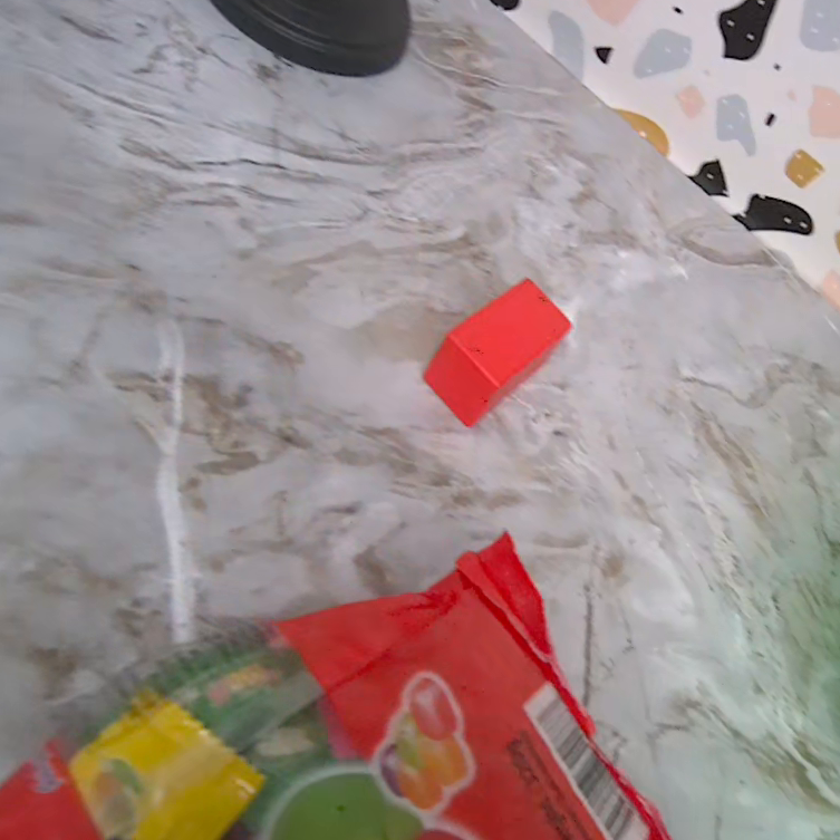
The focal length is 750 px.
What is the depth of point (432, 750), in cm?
17.6
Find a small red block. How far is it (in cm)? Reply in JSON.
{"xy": [505, 339], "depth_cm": 29.3}
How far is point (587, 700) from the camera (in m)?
0.26
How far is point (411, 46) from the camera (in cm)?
41.1
